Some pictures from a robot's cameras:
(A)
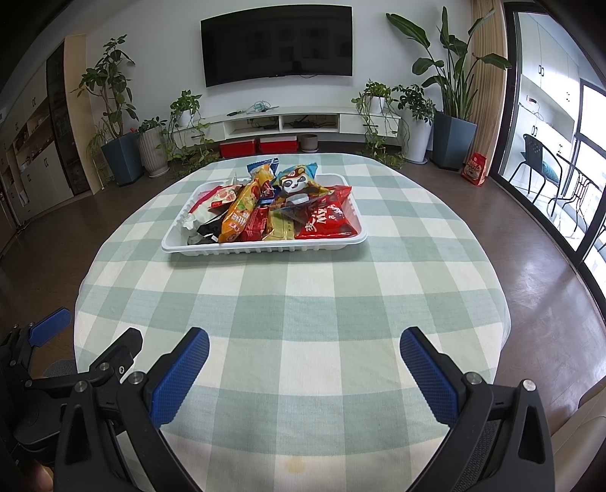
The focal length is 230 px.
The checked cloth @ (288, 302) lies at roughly 24.5 cm from the camera.
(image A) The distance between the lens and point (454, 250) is 30.3 cm.
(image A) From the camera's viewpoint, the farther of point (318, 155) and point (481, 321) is point (318, 155).
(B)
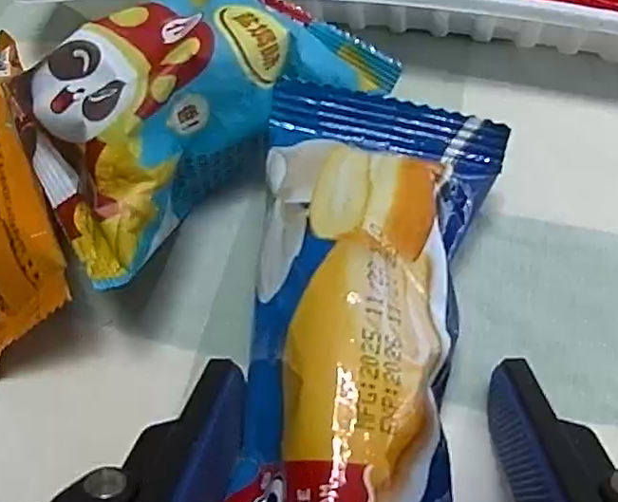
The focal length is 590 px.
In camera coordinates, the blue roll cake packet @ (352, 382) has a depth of 9.5 cm.
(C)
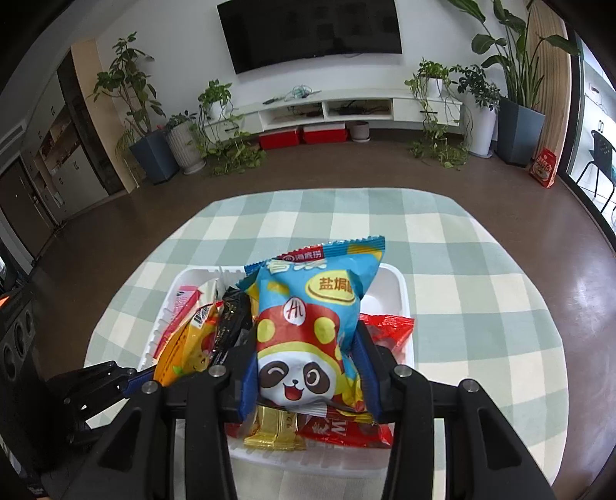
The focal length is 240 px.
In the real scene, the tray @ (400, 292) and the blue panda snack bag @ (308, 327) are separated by 14.9 cm, point to point.
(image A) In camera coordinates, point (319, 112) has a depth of 163.1 cm.
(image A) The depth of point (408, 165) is 180.4 cm.
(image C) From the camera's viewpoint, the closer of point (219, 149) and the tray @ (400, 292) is the tray @ (400, 292).
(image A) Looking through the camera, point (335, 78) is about 161.4 cm away.
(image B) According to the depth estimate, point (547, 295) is 13.6 cm from the camera.
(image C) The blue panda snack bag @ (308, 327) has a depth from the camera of 9.3 cm.
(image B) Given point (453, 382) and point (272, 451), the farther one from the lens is point (453, 382).
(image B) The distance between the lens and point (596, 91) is 17.1 cm.
